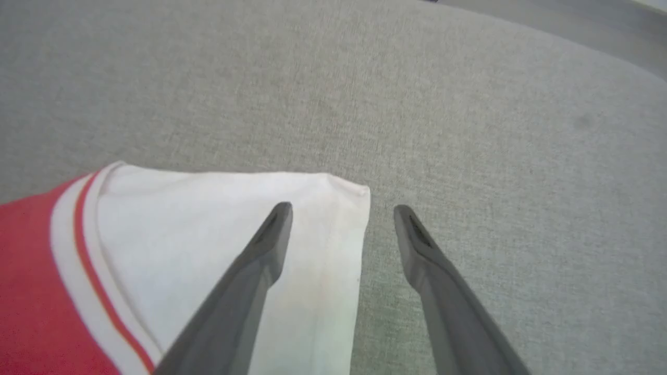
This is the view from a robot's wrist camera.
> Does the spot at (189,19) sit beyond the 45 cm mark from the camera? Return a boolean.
False
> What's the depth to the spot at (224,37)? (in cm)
~17.8 cm
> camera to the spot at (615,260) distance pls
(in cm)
~15.2 cm
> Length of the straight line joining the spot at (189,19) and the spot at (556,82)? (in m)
~0.286 m
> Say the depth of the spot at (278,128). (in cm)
~15.6 cm
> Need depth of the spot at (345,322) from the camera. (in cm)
~12.5 cm
